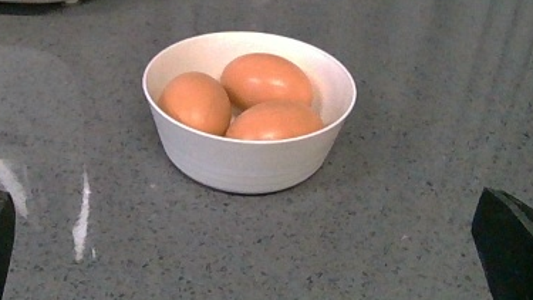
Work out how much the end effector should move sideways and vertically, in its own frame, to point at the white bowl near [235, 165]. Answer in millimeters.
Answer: 15 millimetres to the right and 110 millimetres down.
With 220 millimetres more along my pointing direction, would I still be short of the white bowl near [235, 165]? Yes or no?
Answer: No.
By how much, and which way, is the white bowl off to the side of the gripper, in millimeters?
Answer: 15 millimetres to the right.
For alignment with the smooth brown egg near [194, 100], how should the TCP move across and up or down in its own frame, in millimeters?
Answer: 5 millimetres to the left and 96 millimetres down.
